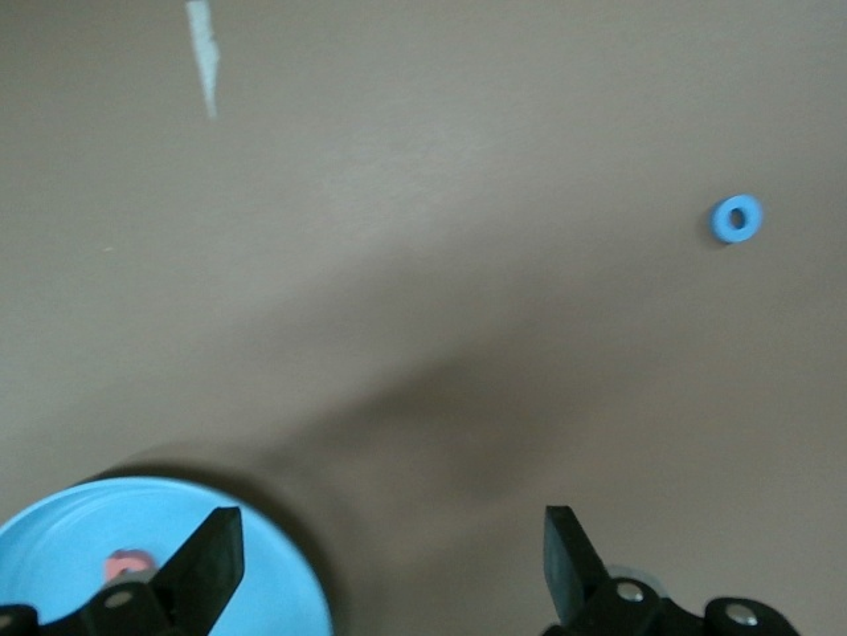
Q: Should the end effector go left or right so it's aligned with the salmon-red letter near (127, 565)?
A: left
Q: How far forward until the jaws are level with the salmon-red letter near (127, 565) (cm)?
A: 11.1
